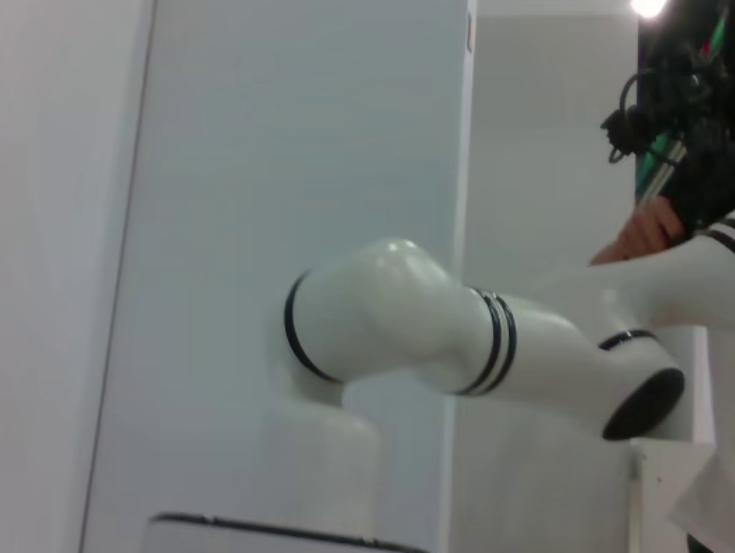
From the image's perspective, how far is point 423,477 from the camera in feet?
2.962

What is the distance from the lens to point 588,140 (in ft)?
7.067

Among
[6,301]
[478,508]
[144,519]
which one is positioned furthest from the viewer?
[478,508]

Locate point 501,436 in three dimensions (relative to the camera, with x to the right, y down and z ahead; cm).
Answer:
(28.5, 34.4, 185.5)

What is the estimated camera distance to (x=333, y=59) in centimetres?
102.7

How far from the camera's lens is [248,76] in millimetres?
1033

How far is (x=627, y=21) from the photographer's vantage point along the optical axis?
2.215 metres

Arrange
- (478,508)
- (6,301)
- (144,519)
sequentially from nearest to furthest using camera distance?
(6,301) < (144,519) < (478,508)

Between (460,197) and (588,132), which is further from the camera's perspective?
(588,132)

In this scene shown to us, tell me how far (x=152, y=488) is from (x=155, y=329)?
6.88 inches

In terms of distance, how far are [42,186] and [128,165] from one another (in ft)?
0.628

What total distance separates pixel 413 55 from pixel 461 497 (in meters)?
1.085

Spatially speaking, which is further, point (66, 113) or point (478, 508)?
point (478, 508)

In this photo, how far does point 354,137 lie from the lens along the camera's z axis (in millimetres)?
1000

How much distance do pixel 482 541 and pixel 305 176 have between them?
108.9cm

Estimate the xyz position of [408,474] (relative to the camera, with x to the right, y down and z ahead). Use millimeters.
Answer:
(43, 208, 904)

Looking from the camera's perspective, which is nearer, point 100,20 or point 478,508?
point 100,20

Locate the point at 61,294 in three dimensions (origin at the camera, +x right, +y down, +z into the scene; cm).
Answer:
(-31.2, 1.9, 86.3)

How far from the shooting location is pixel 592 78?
7.192 ft

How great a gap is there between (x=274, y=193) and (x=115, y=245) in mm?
193

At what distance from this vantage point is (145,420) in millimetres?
942

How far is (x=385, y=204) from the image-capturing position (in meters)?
0.977

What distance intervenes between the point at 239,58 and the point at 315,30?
3.88 inches
